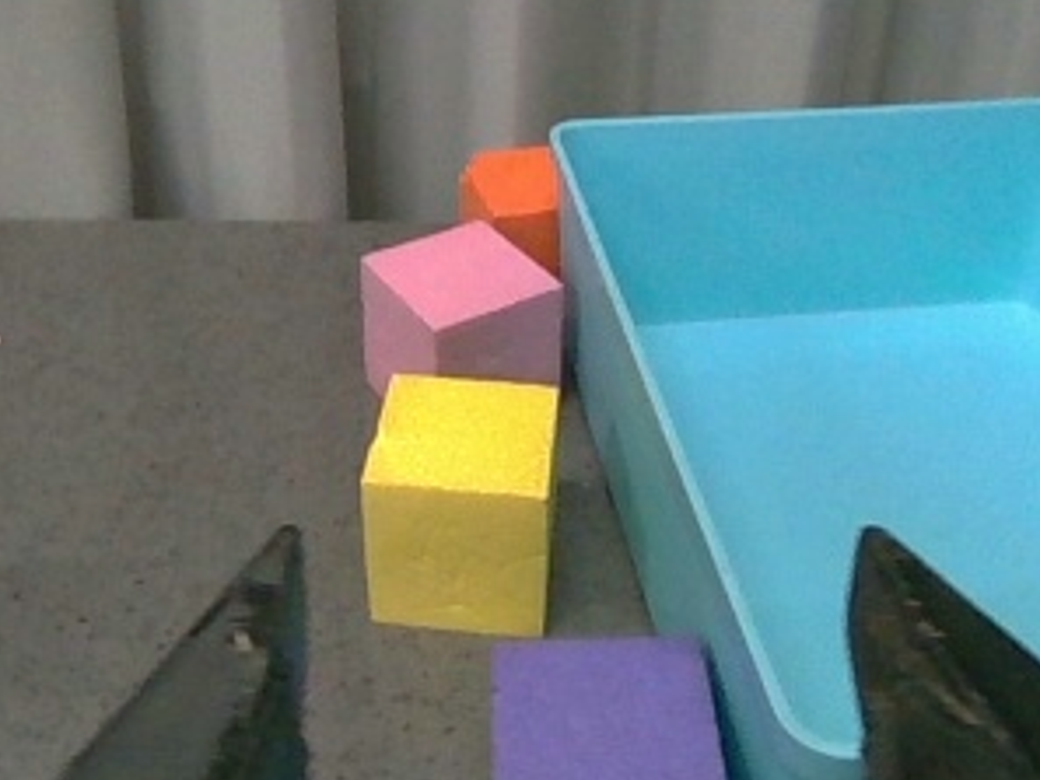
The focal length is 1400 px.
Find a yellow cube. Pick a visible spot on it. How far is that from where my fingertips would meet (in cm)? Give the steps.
Where the fingertips would meet: pixel (545, 564), depth: about 10.0 cm
Yellow cube: pixel (460, 470), depth: about 43.9 cm
Ahead = object depth - fingertip depth = 43.9 - 10.0 = 33.9 cm
Right of the fingertips: about 0.0 cm
Down from the fingertips: about 4.6 cm
Distance = sqrt(ahead^2 + right^2 + down^2) = sqrt(33.9^2 + 0.0^2 + 4.6^2) = 34.2 cm
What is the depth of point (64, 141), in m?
0.699
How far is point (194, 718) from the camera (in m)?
0.078
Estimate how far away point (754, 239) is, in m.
0.613
